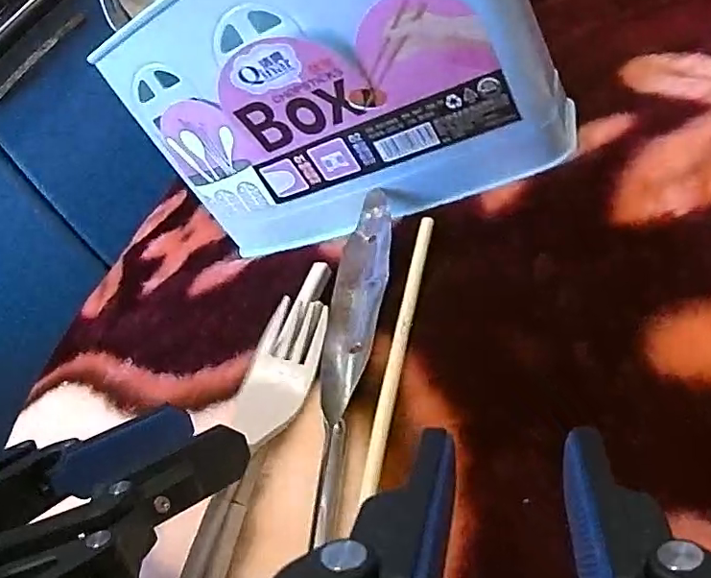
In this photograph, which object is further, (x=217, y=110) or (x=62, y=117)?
(x=62, y=117)

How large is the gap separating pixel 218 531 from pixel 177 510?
31 millimetres

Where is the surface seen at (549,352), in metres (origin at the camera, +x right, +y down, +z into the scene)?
(0.056, 0.019, 0.164)

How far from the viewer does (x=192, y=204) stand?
43.6 centimetres

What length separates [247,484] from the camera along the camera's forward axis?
196 millimetres

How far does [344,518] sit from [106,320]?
26.1 cm

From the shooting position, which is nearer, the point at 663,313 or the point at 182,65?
the point at 663,313

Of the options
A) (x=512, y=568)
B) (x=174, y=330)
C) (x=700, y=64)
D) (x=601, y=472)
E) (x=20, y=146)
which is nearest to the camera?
(x=601, y=472)

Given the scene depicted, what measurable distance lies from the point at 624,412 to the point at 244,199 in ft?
0.690

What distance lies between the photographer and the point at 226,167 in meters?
0.275

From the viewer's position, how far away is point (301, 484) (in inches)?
7.28

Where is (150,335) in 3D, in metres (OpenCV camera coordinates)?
(-0.116, 0.025, 0.315)

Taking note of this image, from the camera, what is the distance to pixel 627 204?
0.610ft

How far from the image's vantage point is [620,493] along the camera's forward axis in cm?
8.9

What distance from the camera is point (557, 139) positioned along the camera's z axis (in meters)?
0.229

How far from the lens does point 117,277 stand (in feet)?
1.375

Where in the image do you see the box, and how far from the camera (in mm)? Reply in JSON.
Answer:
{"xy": [332, 92], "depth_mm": 228}

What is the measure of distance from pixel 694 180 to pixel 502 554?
0.139 meters
